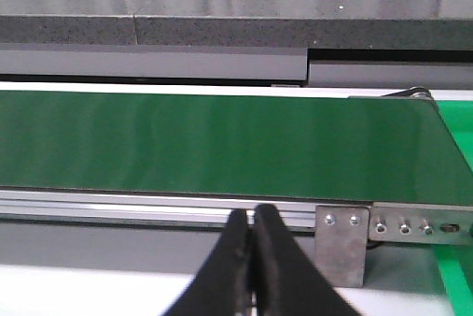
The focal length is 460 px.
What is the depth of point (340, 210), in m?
0.292
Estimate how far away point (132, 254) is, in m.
0.351
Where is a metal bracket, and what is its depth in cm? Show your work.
Pixel: (341, 225)
Opposite edges: (314, 245), (366, 247)
Size in pixels = sqrt((366 - 314)**2 + (247 - 245)**2) = 52 px
Real size ~ 3.3 cm
Distance = focal length * real size / size in pixels = 460 * 3.3 / 52 = 29.2 cm
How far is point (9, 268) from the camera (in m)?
0.341
